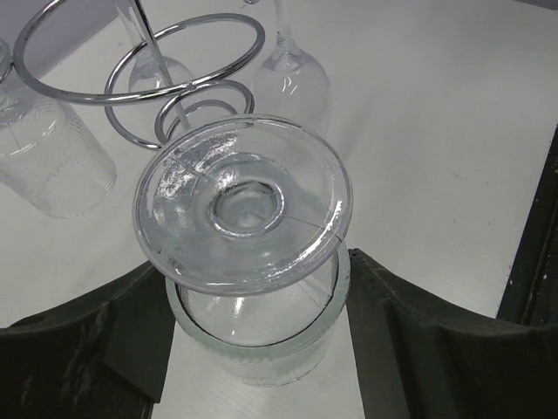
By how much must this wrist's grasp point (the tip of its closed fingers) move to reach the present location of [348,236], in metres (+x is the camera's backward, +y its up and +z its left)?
(-0.235, -0.007, -0.082)

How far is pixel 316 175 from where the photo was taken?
10.5 cm

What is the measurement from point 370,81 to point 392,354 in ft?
1.587

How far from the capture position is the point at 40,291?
372mm

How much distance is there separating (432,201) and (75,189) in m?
0.362

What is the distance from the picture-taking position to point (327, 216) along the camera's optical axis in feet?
0.327

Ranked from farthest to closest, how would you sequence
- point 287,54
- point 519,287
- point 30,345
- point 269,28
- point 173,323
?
point 269,28
point 519,287
point 287,54
point 173,323
point 30,345

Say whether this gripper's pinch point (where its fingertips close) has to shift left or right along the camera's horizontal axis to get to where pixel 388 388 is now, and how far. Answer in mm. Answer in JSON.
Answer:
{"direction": "right", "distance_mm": 34}

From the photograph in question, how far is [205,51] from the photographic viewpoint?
0.549m

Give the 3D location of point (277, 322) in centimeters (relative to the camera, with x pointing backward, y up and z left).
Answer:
(-11.2, -3.6, 0.1)

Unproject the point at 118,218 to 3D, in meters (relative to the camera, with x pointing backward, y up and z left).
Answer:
(-0.411, -0.006, 0.197)

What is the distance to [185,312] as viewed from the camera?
0.380ft

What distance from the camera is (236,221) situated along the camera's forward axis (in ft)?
0.331

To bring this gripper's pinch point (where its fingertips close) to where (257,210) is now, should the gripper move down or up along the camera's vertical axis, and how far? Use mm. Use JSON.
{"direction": "up", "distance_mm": 20}

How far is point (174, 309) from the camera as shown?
12.1 cm

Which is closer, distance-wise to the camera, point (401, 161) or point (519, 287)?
point (519, 287)

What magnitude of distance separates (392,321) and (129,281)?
0.080 m

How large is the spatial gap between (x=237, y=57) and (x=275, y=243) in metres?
0.513

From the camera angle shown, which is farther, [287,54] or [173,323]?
[287,54]

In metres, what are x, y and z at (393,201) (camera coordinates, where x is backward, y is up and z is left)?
(-0.402, 0.015, -0.133)

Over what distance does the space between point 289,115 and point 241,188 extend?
0.719ft

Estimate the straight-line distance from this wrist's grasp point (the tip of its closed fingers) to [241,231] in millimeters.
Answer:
52

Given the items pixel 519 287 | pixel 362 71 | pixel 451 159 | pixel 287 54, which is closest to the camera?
pixel 287 54

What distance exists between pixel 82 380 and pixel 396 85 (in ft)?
1.686

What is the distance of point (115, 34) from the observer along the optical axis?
1.910 feet

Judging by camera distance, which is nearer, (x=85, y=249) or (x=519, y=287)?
(x=519, y=287)

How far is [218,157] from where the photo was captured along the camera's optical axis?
0.357 ft
